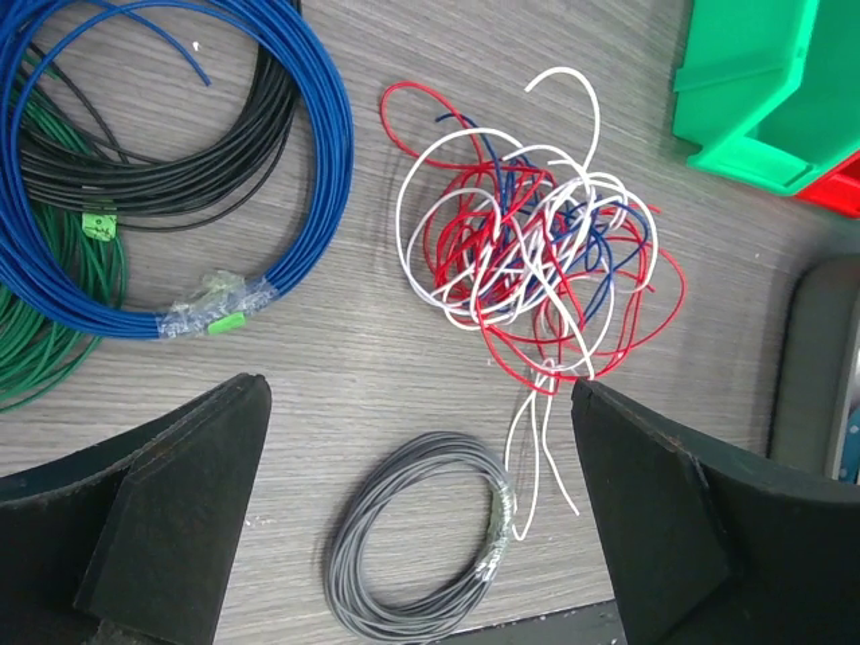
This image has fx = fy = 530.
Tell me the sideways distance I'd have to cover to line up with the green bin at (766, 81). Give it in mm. About 194 mm right, I think.
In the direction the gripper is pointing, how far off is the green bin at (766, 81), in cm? Around 21.0 cm to go.
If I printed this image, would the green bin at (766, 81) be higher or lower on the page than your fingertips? The green bin at (766, 81) is higher in the image.
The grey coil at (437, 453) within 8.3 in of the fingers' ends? Yes.
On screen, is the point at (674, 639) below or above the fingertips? The point at (674, 639) appears below the fingertips in the photo.
